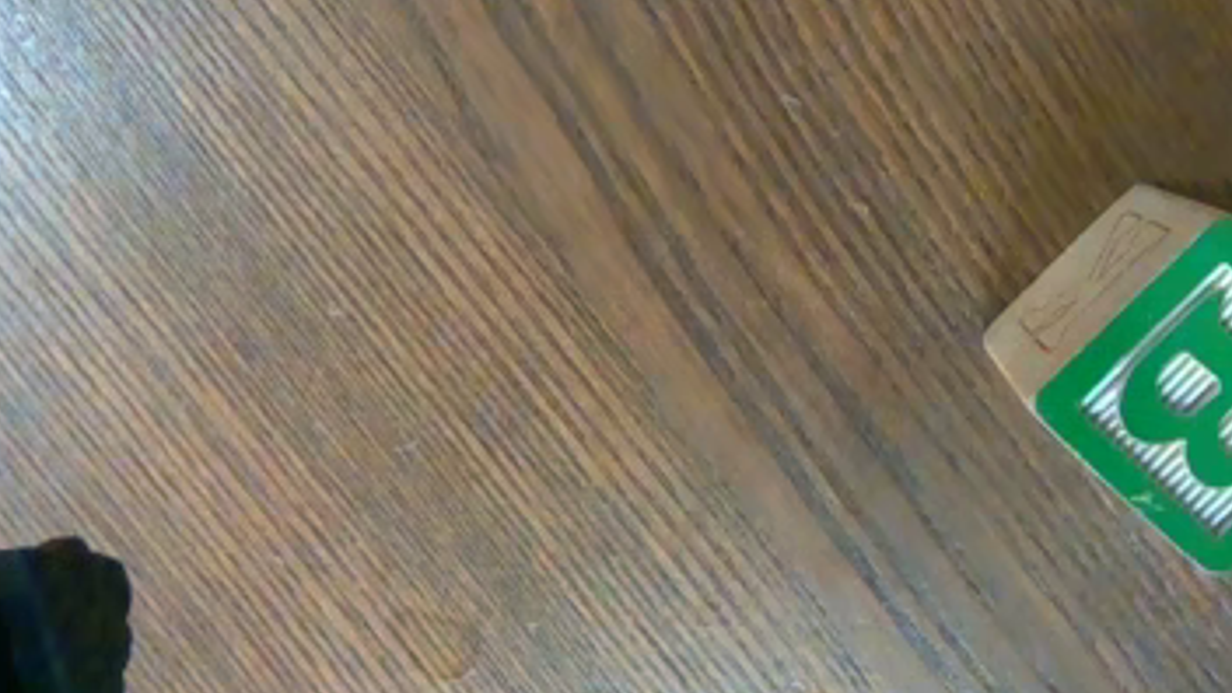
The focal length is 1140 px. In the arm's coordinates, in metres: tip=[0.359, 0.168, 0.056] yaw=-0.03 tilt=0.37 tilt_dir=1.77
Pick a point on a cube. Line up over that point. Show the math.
Cube: at (1181, 355)
Where the gripper would land: (736, 345)
Offset right in the picture ≈ 0.063 m
Offset up in the picture ≈ 0.007 m
Picture right, in the arm's axes = (cos(yaw), sin(yaw)) = (cos(-0.03), sin(-0.03)) = (1.000, -0.030)
Picture up, in the arm's axes = (-sin(yaw), cos(yaw)) = (0.030, 1.000)
Move = offset right × picture right + offset up × picture up = 0.063 × (1.000, -0.030) + 0.007 × (0.030, 1.000) = (0.063, 0.005) m
Target = tip + move = (0.359, 0.168) + (0.063, 0.005) = (0.422, 0.173) m
Distance to move = √(0.063² + 0.005²) = 0.063 m
Lined up before the move (within 0.02 m)? 0.063 ≥ 0.02, so no
